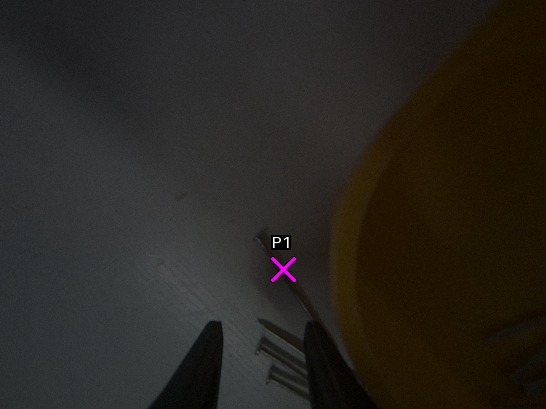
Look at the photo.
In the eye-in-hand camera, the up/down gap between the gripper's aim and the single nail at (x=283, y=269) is 5 mm up.
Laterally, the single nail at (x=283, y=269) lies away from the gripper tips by 10 mm right.
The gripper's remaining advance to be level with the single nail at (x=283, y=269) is 30 mm.
